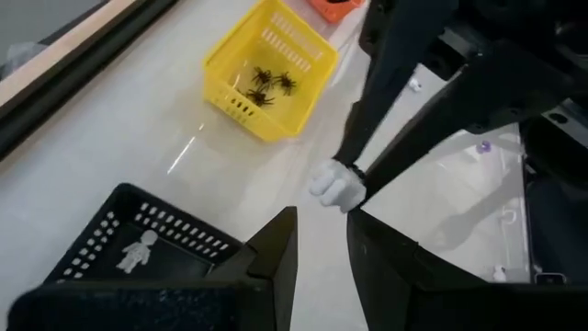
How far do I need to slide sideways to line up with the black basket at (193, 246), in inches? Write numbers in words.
Four inches left.
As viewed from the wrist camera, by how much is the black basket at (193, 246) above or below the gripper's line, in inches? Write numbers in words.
Four inches down.
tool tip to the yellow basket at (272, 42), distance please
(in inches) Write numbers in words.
Thirteen inches.
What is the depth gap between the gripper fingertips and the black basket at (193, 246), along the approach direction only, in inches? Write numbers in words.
Five inches.
